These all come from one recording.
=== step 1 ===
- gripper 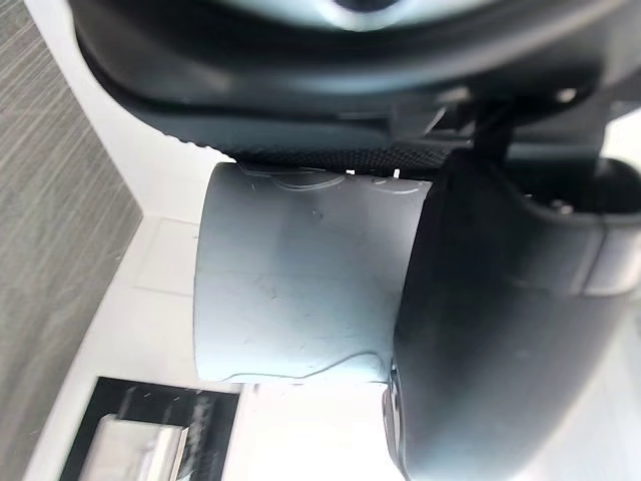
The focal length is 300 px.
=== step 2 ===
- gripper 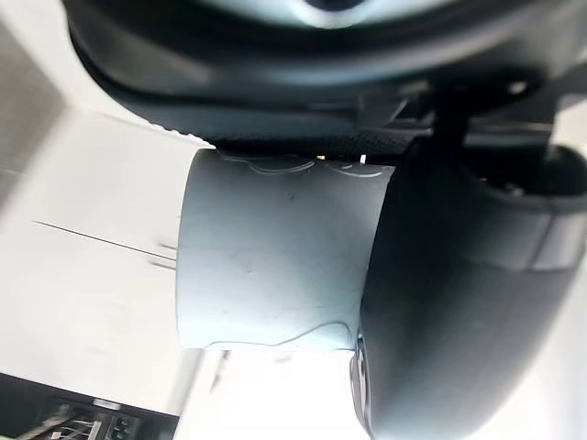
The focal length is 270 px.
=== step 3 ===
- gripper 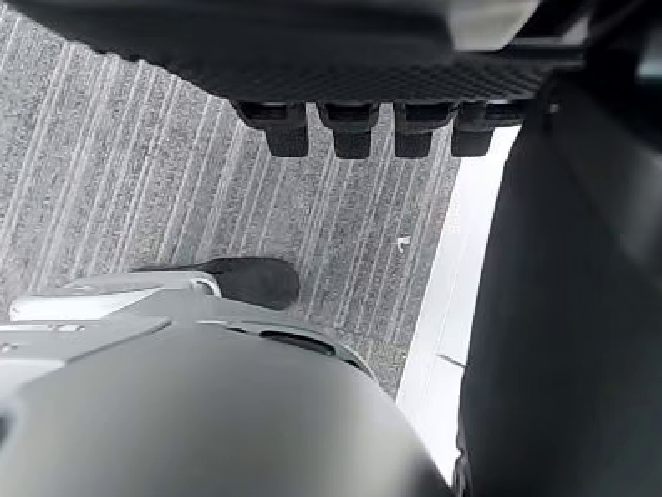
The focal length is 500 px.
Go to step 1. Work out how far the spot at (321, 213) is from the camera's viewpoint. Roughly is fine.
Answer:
3 inches
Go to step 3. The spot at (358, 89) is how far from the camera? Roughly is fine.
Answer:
3 inches
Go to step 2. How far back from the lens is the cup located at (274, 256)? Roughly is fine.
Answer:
3 inches
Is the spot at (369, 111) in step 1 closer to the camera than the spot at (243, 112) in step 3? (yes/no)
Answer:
yes
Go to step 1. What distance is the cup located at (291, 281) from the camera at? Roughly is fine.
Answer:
3 inches
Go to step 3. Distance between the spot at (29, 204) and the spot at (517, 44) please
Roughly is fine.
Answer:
24 inches
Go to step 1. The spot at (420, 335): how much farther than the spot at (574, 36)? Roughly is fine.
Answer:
1 inch
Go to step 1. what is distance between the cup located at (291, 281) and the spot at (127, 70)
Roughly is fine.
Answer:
2 inches
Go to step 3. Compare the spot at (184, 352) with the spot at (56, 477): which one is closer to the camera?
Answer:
the spot at (56, 477)
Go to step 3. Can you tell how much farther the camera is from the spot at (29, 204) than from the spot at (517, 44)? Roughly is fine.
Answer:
20 inches
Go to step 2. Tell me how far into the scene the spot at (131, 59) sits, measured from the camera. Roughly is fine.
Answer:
2 inches
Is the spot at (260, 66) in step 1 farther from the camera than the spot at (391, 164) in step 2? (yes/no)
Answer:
no
